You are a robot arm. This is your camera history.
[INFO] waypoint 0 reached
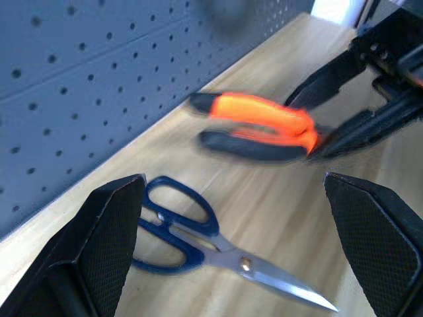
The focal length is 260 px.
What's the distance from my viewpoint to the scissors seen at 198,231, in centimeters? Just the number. 21.5
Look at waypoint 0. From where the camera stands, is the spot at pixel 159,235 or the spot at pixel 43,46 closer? spot at pixel 43,46
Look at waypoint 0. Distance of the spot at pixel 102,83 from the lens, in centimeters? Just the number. 22.3
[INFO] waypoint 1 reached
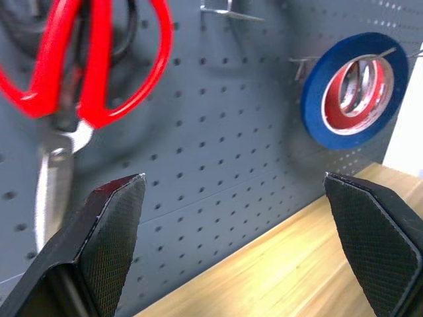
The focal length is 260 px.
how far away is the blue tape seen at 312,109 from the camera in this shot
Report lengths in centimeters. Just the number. 27.8
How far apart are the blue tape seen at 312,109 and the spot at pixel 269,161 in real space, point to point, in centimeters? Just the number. 7.7
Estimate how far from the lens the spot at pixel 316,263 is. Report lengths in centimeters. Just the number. 32.0
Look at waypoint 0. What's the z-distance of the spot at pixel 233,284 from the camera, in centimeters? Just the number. 19.6
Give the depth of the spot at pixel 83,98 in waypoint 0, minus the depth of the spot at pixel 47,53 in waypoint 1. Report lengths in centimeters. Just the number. 10.5
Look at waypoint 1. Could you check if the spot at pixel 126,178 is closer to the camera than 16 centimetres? yes
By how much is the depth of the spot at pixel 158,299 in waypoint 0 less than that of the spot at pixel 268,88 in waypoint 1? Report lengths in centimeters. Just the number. 8.0
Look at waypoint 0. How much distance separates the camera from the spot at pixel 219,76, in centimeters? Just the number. 37.6
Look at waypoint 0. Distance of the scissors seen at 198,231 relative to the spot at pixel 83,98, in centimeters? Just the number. 14.6
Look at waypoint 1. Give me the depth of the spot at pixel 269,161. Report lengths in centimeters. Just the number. 31.2
